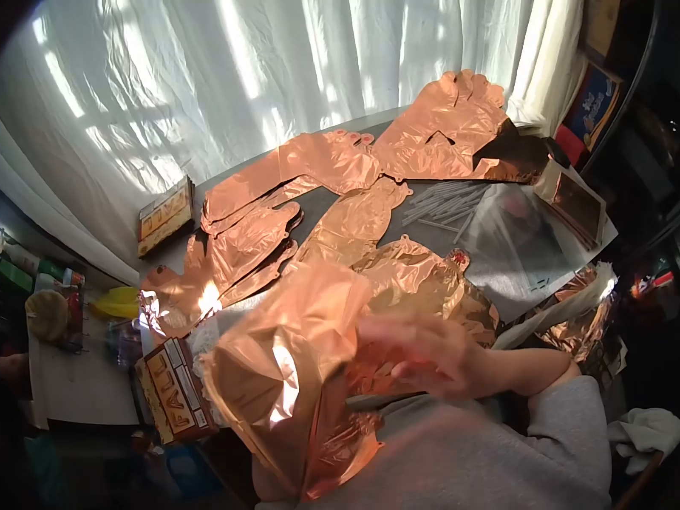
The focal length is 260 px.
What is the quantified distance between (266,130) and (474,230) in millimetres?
540

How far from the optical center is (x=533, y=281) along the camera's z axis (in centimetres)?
38.3

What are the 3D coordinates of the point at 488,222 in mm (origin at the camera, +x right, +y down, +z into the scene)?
(284, -62, 439)

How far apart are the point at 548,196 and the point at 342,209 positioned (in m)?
0.465

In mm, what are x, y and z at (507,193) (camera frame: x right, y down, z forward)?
(354, -130, 462)

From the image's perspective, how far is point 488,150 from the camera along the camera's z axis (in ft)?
1.649

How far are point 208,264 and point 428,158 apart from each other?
1.743 ft

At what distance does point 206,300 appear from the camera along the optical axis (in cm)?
47.7

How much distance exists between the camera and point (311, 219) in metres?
0.508

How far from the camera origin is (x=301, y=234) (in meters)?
0.498

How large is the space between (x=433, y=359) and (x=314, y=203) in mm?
400

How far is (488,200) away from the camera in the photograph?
46.1 centimetres

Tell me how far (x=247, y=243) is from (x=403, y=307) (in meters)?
0.322

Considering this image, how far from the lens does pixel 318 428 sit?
0.201 metres

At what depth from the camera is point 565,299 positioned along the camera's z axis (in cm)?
56.0

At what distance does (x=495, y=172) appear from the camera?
0.482 metres

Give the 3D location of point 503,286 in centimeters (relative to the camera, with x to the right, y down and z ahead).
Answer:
(28.7, 5.7, 39.3)
